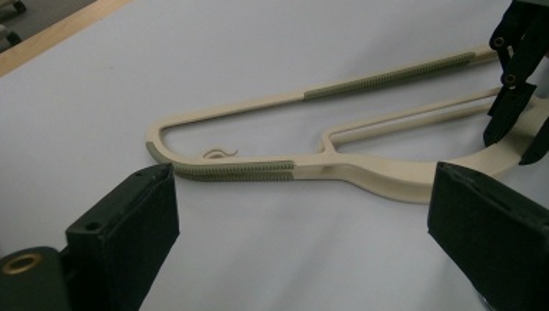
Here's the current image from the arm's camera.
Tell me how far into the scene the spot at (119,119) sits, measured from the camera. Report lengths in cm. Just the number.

27.6

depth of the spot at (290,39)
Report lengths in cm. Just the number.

32.5

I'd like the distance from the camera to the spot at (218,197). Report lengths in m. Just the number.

0.221

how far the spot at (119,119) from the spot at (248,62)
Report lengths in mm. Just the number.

132

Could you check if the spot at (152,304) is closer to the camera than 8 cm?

no

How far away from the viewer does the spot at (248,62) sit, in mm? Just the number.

308

